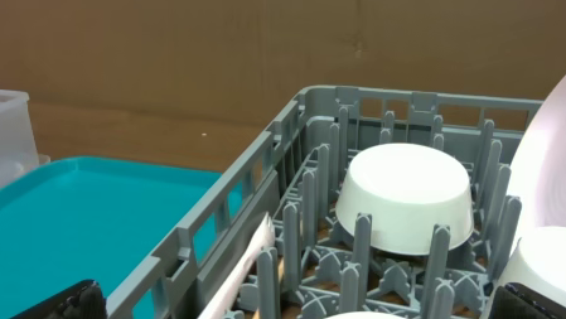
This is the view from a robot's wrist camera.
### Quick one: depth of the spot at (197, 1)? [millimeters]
I'd estimate 629 millimeters.

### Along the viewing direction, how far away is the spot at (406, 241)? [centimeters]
30.1 centimeters from the camera.

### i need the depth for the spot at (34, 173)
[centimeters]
Around 52.0 centimeters.

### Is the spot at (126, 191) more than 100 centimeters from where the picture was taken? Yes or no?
No.

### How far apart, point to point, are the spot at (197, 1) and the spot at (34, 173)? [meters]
approx 0.333 meters

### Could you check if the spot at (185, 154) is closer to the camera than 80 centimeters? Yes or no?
Yes.

